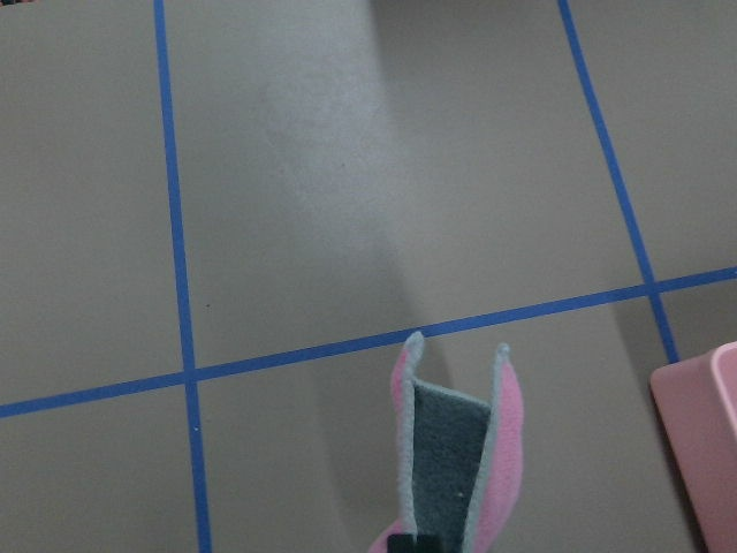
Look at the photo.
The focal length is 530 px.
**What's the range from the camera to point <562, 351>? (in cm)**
44.7

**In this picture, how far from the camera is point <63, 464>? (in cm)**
42.4

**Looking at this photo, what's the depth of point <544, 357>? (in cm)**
44.6

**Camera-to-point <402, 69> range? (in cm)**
51.4

